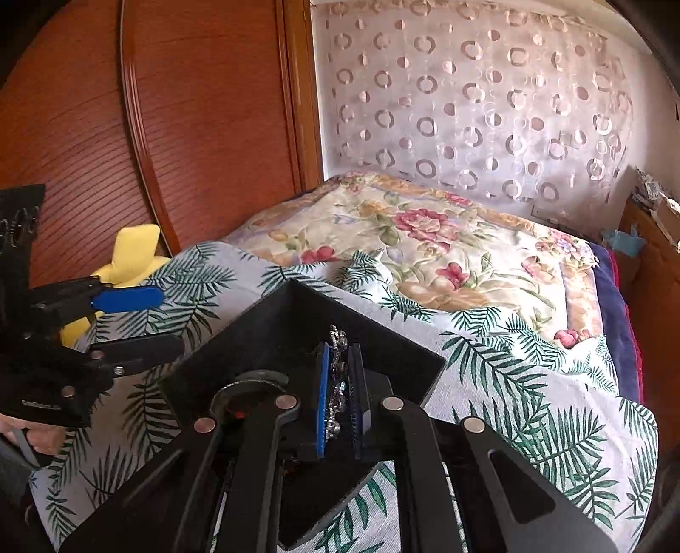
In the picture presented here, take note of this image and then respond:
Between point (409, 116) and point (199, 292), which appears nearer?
point (199, 292)

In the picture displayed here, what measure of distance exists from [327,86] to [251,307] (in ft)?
7.162

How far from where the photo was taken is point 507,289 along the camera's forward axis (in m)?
0.634

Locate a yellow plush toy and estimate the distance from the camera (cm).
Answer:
(131, 251), 44.8 cm

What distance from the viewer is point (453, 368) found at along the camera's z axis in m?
0.187

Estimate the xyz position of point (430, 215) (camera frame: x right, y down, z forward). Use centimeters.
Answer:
(37.2, -28.8, 98.9)

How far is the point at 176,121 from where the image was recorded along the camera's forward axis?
60.3 centimetres

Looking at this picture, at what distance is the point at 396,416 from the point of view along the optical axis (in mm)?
73

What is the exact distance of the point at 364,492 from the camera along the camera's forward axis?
0.124 metres

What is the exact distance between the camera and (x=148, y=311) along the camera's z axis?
263 mm

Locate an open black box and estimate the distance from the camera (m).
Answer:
[297, 306], 0.194 m

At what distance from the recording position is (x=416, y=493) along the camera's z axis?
44mm

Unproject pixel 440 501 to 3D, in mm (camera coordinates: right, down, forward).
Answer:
(23, 48, 40)

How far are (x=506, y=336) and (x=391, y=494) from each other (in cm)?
45.8

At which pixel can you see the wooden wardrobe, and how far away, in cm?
(191, 127), 66.4 cm

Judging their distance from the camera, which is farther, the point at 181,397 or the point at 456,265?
the point at 456,265

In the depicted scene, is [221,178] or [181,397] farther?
[221,178]

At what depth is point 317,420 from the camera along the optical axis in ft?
0.240

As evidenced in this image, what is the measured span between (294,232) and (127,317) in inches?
25.14

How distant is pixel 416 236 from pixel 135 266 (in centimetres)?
84.4

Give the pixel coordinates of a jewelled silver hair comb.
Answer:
(338, 383)
